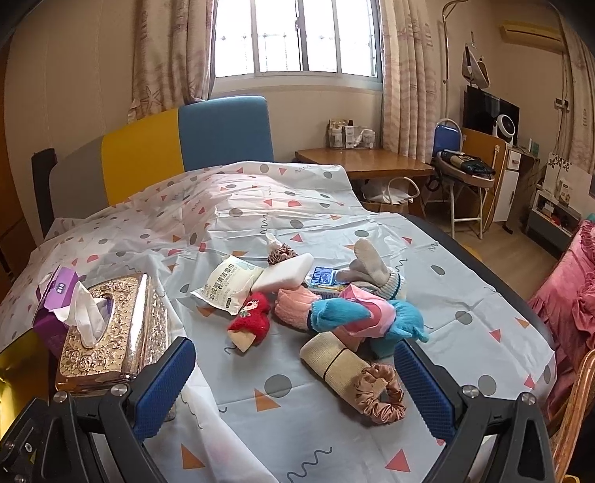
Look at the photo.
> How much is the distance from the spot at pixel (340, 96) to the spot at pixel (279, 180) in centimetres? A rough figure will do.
87 cm.
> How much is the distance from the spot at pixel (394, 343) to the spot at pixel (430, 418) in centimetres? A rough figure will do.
20 cm.
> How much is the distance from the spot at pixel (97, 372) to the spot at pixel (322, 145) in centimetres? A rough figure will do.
143 cm.
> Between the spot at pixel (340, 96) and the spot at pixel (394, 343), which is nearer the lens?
The spot at pixel (394, 343).
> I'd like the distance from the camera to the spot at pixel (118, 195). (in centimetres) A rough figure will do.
82 cm.
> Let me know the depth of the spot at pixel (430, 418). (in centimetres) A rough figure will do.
6 cm.
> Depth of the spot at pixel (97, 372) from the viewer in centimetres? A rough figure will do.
14 cm.
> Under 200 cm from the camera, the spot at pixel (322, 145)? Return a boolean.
True
